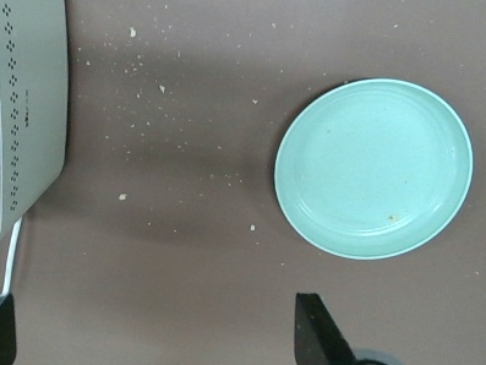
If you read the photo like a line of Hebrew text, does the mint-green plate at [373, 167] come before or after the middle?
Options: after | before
before
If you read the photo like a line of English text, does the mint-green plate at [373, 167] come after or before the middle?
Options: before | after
after
